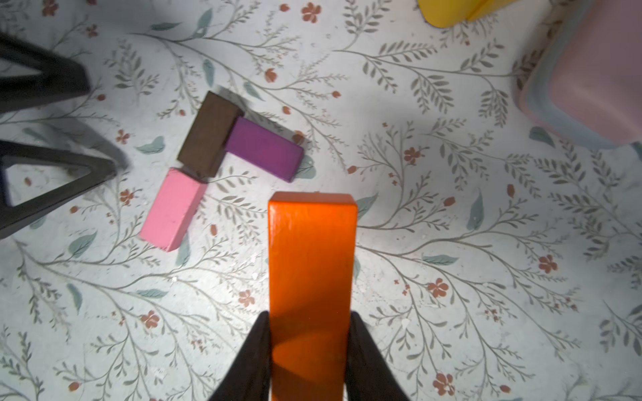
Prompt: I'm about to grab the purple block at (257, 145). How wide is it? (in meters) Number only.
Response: 0.028

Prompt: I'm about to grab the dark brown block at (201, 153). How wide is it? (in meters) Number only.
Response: 0.031

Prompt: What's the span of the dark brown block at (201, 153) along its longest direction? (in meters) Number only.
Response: 0.060

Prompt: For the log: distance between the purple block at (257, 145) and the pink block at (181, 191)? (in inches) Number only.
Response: 2.8

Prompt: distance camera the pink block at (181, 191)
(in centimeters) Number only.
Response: 18.3

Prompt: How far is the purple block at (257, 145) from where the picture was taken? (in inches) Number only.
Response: 7.1

